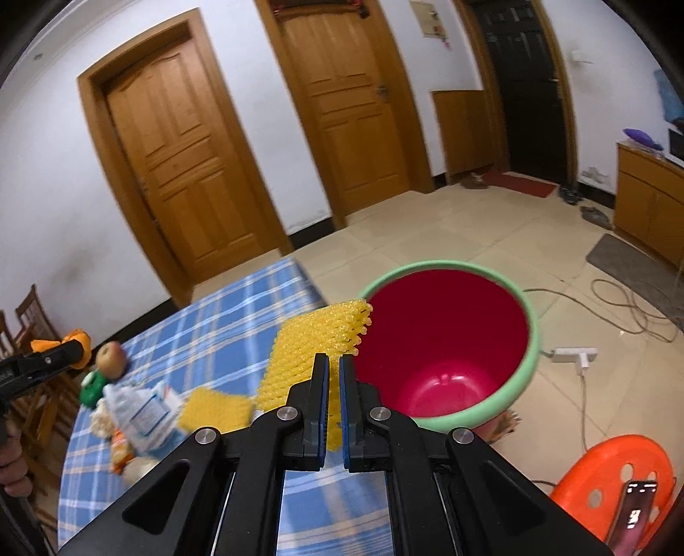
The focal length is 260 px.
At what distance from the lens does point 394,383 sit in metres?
0.455

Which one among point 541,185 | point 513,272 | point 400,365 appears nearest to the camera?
point 400,365

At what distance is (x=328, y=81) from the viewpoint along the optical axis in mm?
1554

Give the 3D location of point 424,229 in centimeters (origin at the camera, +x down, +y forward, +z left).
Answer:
(-40.6, 160.6, -56.8)

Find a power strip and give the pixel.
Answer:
(573,355)

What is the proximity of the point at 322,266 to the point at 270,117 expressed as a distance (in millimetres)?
1051

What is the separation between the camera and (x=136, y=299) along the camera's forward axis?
158.1 cm

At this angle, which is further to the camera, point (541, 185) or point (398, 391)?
point (541, 185)

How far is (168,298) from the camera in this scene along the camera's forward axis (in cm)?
169.0

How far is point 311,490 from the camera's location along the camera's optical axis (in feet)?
0.532

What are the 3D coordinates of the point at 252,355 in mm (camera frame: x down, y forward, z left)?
(78, 311, 104)

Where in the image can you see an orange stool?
(616,479)

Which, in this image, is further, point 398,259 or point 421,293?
point 398,259

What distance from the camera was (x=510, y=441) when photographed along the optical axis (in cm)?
52.3

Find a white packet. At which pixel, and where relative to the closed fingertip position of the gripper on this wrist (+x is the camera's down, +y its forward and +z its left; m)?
(139, 411), offset (0.099, 0.088, 0.227)

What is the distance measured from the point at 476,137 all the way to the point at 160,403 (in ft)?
9.239

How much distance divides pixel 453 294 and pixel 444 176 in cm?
218.6

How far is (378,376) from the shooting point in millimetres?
420

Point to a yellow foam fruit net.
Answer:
(319, 342)

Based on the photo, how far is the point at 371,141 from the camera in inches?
75.89

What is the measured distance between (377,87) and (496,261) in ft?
5.572
